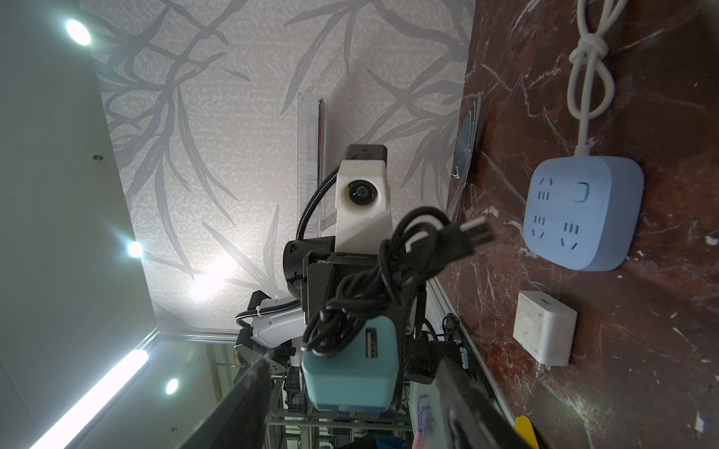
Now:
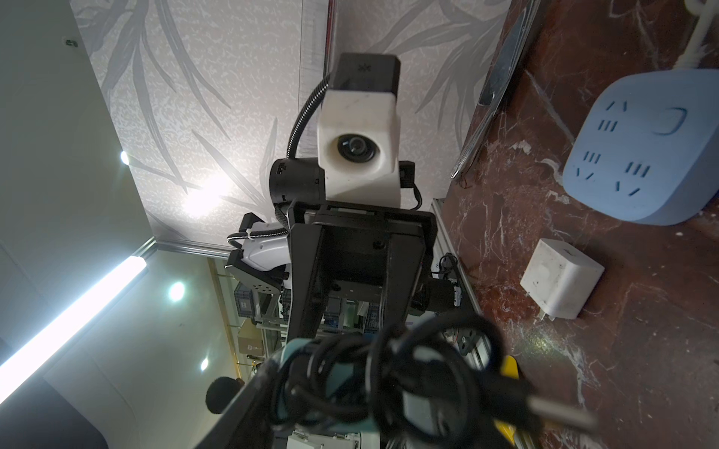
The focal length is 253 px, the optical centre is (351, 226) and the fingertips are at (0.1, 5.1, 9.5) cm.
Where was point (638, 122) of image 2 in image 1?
[562, 193]
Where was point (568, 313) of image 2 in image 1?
[559, 360]
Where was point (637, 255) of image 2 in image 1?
[597, 298]
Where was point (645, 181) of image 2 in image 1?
[578, 237]
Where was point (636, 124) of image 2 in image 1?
[561, 194]
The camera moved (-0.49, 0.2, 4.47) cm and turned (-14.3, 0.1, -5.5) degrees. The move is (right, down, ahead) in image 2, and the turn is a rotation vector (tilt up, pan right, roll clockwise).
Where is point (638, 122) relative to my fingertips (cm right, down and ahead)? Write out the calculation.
Match in image 1: (562, 193)
Lens distortion: small
Corrected for the turn = (562, 193) rotated by (14.3, -0.1, 5.5) degrees = (579, 148)
Disparity in x = 579 − 638 = -59 px
Pixels from centre = 579 − 351 = 228 px
Depth = (focal length × move right − pixels from centre × move ahead) ÷ disparity = (253 × (-0.49) − 228 × 4.47) ÷ (-59) = (-123.97 − 1019.16) ÷ (-59) = -1143.13 ÷ (-59) = 19.4 cm
Right of the camera ≈ 22.1 cm
Down from the camera ≈ -7.4 cm
Offset = (right, down, depth) − fingertips = (22.1, -7.4, 19.4) − (0.1, 5.1, 9.5) = (22.0, -12.5, 9.9) cm
Between the fingers? no
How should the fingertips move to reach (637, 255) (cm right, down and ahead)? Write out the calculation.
Match in image 1: (597, 298)
Lens distortion: small
Corrected for the turn = (597, 298) rotated by (14.3, -0.1, 5.5) degrees = (580, 255)
Disparity in x = 580 − 637 = -57 px
Pixels from centre = 580 − 351 = 229 px
Depth = (focal length × move right − pixels from centre × move ahead) ÷ disparity = (253 × (-0.49) − 229 × 4.47) ÷ (-57) = (-123.97 − 1023.63) ÷ (-57) = -1147.6 ÷ (-57) = 20.1 cm
Right of the camera ≈ 22.9 cm
Down from the camera ≈ 2.1 cm
Offset = (right, down, depth) − fingertips = (22.9, 2.1, 20.1) − (0.1, 5.1, 9.5) = (22.8, -3.0, 10.6) cm
Between the fingers? no
